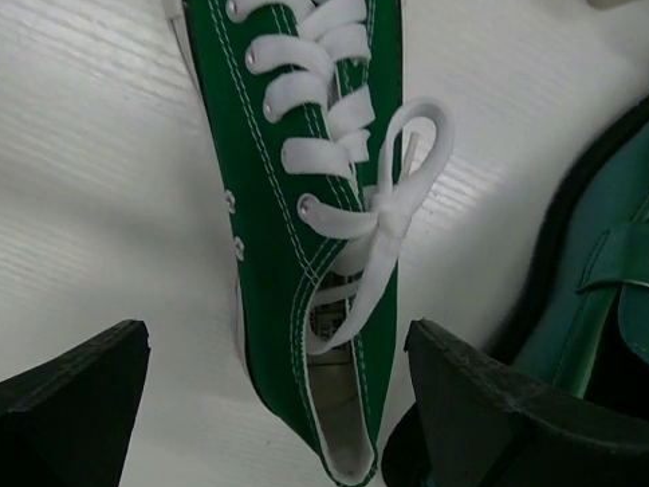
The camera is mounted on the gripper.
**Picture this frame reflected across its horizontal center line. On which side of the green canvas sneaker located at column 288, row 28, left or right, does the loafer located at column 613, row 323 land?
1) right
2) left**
1

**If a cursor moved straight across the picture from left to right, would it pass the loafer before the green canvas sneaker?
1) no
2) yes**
1

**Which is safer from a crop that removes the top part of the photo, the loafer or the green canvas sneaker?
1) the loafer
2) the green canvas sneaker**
1

